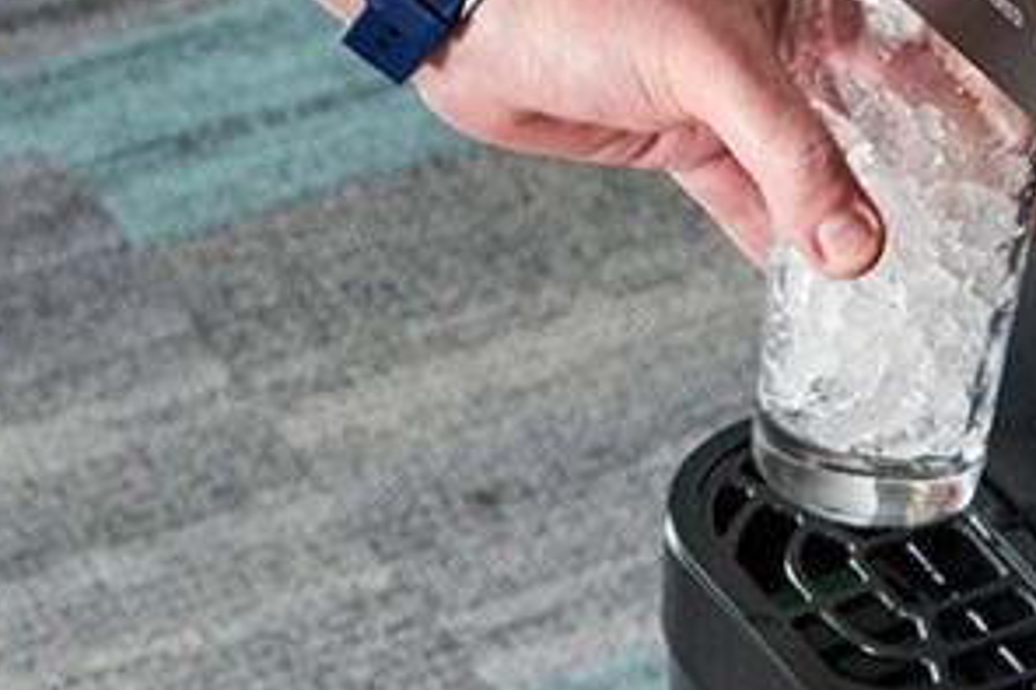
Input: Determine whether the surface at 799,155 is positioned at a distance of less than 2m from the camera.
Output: yes
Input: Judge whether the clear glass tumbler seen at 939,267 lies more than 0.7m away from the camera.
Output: yes
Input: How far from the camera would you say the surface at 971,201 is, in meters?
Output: 1.4m or so.
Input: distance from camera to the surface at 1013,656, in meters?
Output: Somewhere near 1.5m.
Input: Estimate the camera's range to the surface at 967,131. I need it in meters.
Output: It's roughly 1.4m from the lens.
